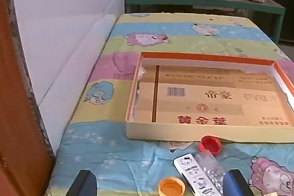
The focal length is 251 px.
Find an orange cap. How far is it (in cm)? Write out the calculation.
Pixel: (172, 190)
Edges: (157, 190), (186, 190)
Span in the image = 186 - 157 = 29 px
Physical span ≈ 3.3 cm
Distance = focal length · physical span / span in the image = 251 · 3.3 / 29 = 28.6 cm
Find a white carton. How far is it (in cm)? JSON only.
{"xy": [198, 181], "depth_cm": 28.7}
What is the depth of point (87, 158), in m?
0.322
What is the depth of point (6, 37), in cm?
20.4
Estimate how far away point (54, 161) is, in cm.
32.6
